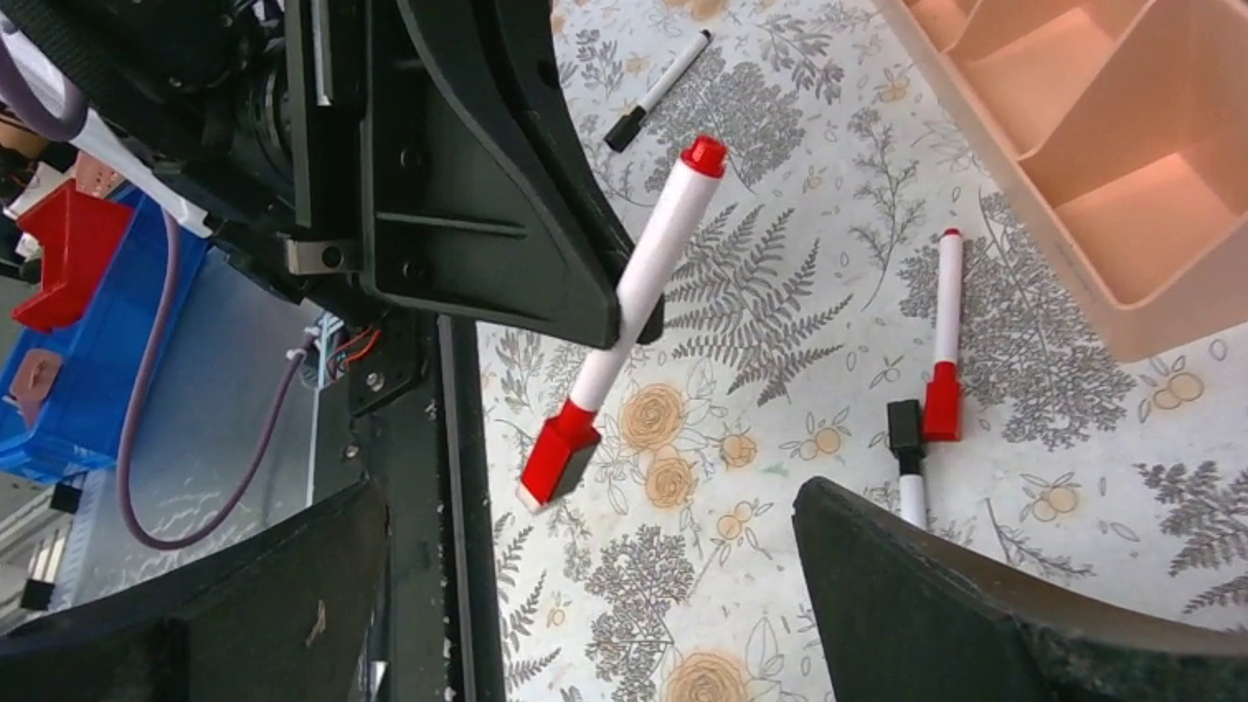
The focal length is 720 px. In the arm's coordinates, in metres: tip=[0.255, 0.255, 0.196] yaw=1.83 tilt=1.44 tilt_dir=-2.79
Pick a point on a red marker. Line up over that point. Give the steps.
Red marker: pixel (945, 388)
Going straight down, the gripper lands at: (845, 654)
Error right in the image ≈ 0.063 m
Error up in the image ≈ 0.098 m
Image right, in the arm's axes = (cos(yaw), sin(yaw)) = (cos(1.83), sin(1.83)) = (-0.256, 0.967)
Image up, in the arm's axes = (-sin(yaw), cos(yaw)) = (-0.967, -0.256)
Move = error right × image right + error up × image up = 0.063 × (-0.256, 0.967) + 0.098 × (-0.967, -0.256) = (-0.111, 0.036) m
Goal = tip + move = (0.255, 0.255) + (-0.111, 0.036) = (0.144, 0.291) m
Length of the move = √((-0.111)² + 0.036²) = 0.117 m
Lined up before the move (within 0.02 m)? 0.117 ≥ 0.02, so no
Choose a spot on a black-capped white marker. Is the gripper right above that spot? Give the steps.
Black-capped white marker: pixel (624, 131)
Going straight down, the gripper lands at: (845, 654)
Error right in the image ≈ -0.085 m
Error up in the image ≈ 0.358 m
Image right, in the arm's axes = (cos(yaw), sin(yaw)) = (cos(1.83), sin(1.83)) = (-0.256, 0.967)
Image up, in the arm's axes = (-sin(yaw), cos(yaw)) = (-0.967, -0.256)
Move = error right × image right + error up × image up = -0.085 × (-0.256, 0.967) + 0.358 × (-0.967, -0.256) = (-0.324, -0.174) m
Goal = tip + move = (0.255, 0.255) + (-0.324, -0.174) = (-0.069, 0.081) m
Length of the move = √((-0.324)² + (-0.174)²) = 0.368 m
Lined up (within 0.02 m)? 0.368 ≥ 0.02, so no
